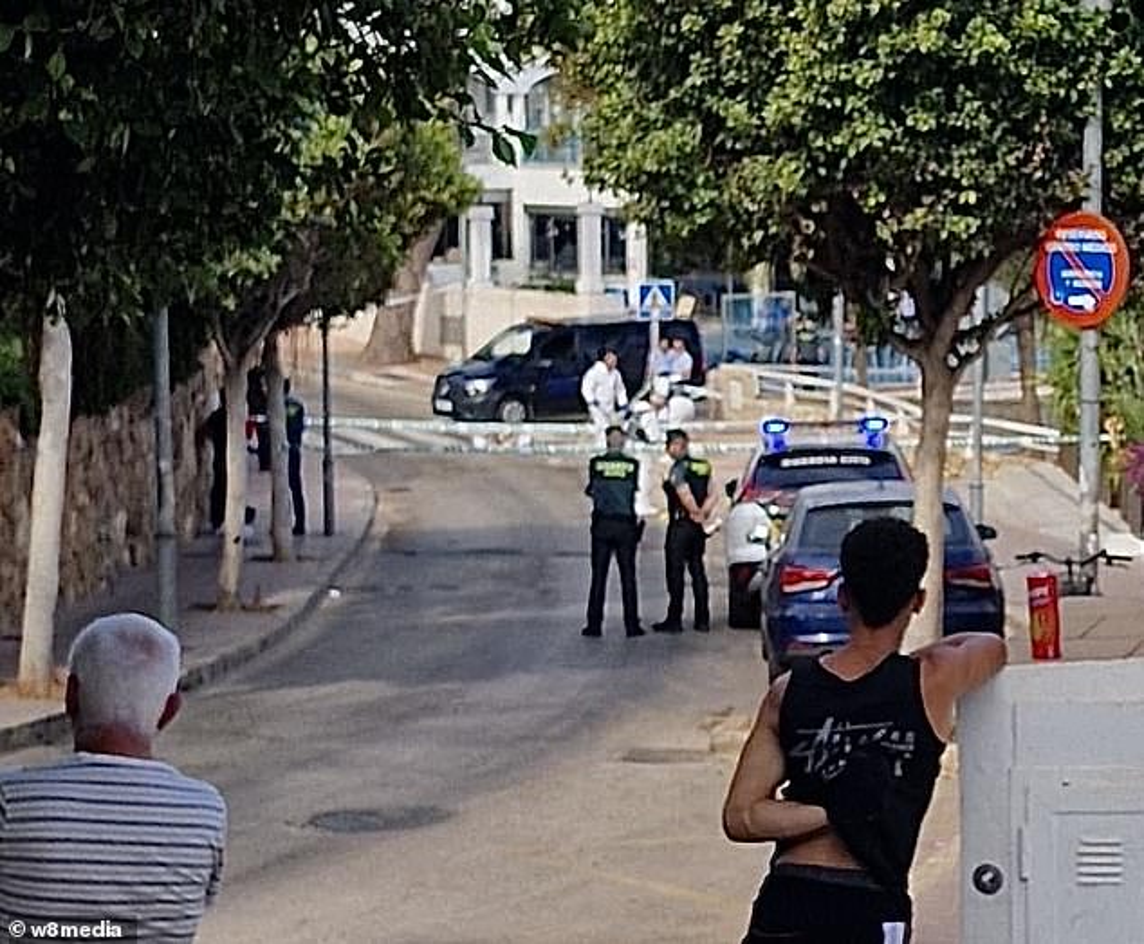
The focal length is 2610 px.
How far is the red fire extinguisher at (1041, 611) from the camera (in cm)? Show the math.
Endpoints: (1041, 571), (1047, 661)
Real size ≈ 27.4 cm
Apparent size = √((1047 − 1041)² + (661 − 571)²) = 90 px
Depth = focal length × real size / apparent size = 2610 × 27.4 / 90 = 794.6 cm
